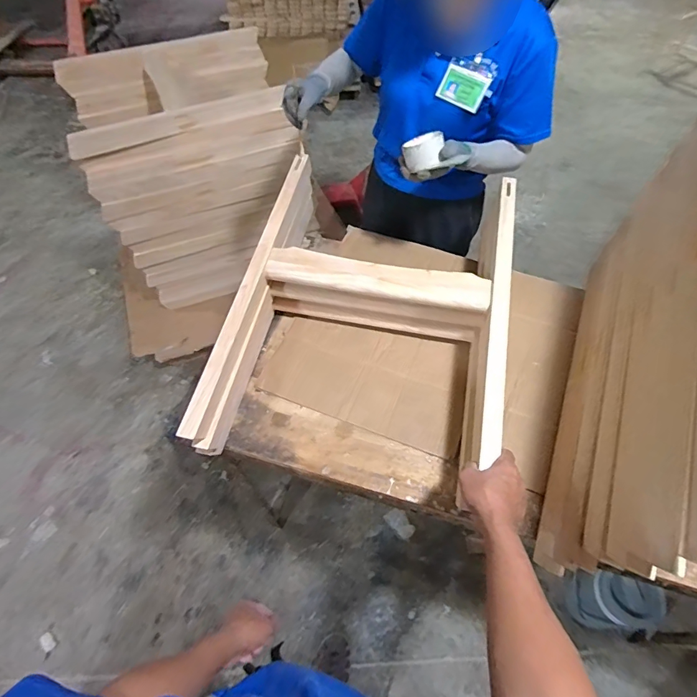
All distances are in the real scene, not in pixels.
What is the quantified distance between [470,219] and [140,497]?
144.4cm

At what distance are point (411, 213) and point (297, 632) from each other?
128.3 cm

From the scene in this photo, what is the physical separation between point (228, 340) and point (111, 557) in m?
1.11

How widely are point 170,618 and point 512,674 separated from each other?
1259 millimetres

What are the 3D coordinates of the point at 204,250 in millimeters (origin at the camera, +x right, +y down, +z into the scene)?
(-577, -393, 1695)

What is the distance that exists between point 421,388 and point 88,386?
152.2cm

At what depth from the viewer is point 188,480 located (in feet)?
5.03

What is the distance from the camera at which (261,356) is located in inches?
36.15

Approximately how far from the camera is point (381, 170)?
113.1 cm

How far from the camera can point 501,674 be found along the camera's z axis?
15.41 inches

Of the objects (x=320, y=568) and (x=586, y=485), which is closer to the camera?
(x=586, y=485)

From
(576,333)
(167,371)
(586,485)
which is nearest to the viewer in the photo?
(586,485)

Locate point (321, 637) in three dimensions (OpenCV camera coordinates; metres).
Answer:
(-0.081, 0.870, 1.273)

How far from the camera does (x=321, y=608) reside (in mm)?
1324

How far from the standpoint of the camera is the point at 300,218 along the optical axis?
3.501ft

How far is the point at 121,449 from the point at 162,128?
45.05 inches

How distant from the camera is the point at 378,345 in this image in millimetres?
934

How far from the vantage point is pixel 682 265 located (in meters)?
0.58

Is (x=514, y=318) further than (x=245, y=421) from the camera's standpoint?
Yes

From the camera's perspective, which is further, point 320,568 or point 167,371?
point 167,371

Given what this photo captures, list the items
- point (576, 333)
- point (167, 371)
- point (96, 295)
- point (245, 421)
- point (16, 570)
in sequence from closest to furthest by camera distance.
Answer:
point (245, 421)
point (576, 333)
point (16, 570)
point (167, 371)
point (96, 295)

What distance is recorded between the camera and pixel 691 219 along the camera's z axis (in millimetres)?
601

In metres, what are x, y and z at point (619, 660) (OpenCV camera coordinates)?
(0.833, 0.959, 1.299)
